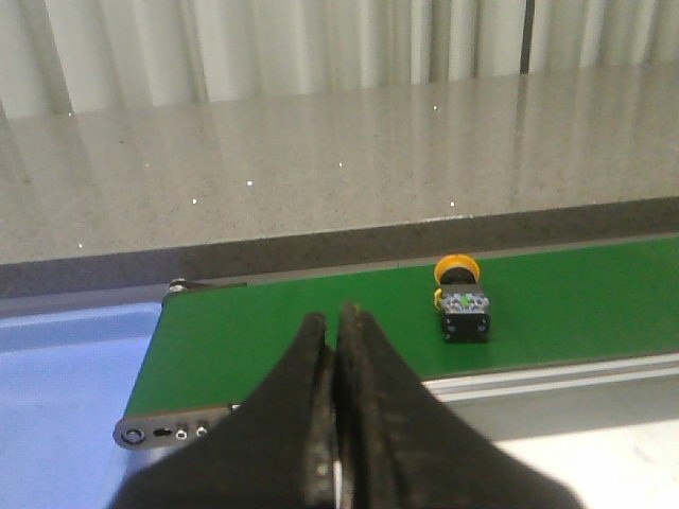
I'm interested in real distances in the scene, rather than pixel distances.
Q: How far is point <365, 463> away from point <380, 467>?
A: about 0.8 centimeters
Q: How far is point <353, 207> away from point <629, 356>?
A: about 30.2 centimeters
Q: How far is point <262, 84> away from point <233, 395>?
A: about 88.4 centimeters
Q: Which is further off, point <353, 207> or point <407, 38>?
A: point <407, 38>
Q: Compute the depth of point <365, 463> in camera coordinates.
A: about 7.8 centimeters
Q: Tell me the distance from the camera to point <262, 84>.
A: about 113.6 centimeters
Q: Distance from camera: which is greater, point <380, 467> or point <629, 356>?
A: point <629, 356>
